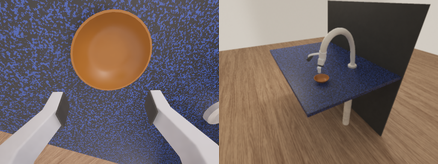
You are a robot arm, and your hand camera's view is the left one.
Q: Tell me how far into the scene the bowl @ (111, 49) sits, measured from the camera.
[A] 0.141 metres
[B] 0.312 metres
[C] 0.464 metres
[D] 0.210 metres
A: [D]
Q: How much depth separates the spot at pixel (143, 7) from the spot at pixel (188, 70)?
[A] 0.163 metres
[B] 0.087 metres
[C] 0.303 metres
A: [B]
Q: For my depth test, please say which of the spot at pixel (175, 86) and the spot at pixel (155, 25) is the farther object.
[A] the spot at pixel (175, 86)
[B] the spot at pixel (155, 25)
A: [A]
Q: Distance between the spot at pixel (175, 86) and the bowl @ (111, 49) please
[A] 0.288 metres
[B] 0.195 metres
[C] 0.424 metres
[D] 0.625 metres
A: [B]
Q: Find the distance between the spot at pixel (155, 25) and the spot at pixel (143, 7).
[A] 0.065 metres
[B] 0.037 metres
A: [B]
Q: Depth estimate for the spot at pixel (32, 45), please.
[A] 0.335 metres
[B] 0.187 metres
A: [B]
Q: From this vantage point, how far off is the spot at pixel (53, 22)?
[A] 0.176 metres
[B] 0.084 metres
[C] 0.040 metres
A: [A]
